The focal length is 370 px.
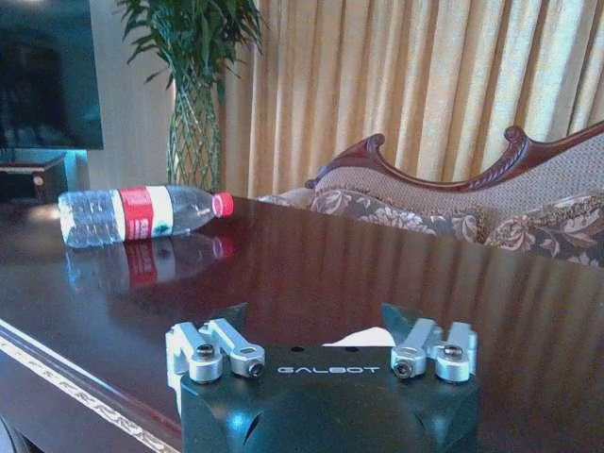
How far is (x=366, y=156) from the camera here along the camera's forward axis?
1763 millimetres

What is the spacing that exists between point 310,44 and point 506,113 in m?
1.217

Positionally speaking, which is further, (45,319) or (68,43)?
(68,43)

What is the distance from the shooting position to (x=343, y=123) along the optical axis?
2340mm

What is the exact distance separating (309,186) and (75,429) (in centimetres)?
168.9

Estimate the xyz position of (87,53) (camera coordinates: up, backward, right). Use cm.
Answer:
(97.1, -201.8, -116.2)

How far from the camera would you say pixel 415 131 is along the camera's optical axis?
7.063 feet

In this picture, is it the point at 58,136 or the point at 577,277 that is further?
the point at 58,136

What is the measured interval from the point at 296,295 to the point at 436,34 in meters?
2.101

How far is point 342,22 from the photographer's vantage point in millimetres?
2198

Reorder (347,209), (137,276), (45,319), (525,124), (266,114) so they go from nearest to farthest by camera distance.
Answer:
(45,319) < (137,276) < (347,209) < (525,124) < (266,114)

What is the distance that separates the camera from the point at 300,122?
2476 millimetres

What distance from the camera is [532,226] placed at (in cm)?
126.2

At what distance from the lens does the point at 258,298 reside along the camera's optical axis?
337 mm

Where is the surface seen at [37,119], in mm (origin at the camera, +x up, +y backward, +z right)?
(598, -1991, -1419)

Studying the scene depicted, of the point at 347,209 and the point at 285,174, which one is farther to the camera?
the point at 285,174

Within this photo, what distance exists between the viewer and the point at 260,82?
2527 millimetres

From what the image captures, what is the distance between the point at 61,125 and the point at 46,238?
78.51 inches

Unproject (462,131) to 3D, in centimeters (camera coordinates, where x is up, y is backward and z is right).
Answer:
(53.6, -202.1, 90.7)

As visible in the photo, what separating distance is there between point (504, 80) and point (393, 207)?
97.5 cm

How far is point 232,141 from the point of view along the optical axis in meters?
2.730

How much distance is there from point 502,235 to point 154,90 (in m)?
2.507

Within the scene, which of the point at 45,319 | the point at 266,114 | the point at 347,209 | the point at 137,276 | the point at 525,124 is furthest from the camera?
the point at 266,114
